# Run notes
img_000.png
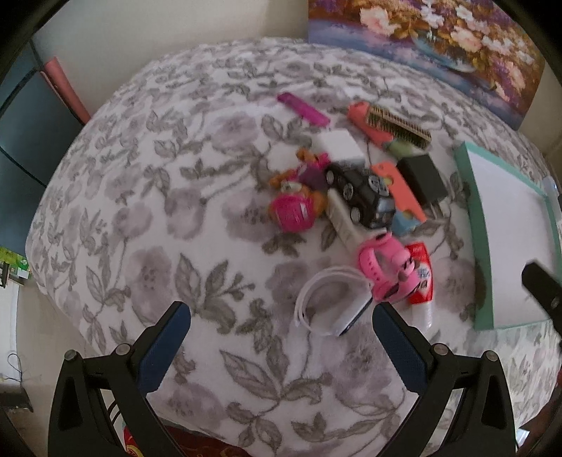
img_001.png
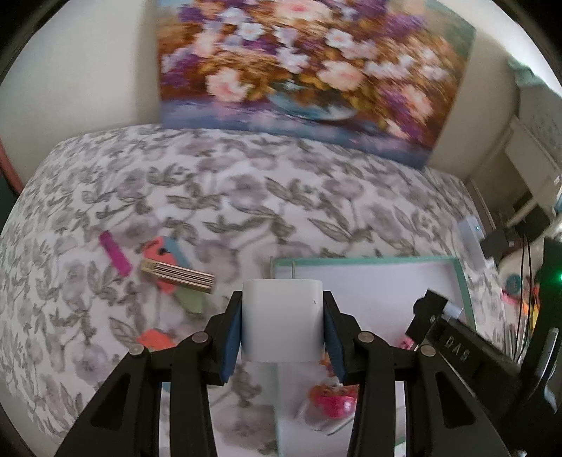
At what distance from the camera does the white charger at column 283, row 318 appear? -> 0.098 meters
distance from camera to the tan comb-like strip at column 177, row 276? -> 0.196 meters
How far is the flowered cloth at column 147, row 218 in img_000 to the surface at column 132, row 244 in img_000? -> 0.034 meters
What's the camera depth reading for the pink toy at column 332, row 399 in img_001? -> 0.137 meters
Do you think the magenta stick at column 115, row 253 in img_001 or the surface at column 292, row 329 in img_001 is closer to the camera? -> The surface at column 292, row 329 in img_001
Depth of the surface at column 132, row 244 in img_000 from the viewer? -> 0.198 meters
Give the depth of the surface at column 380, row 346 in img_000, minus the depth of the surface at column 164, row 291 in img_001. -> -0.057 meters
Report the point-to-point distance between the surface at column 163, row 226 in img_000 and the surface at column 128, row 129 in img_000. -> 0.244 meters
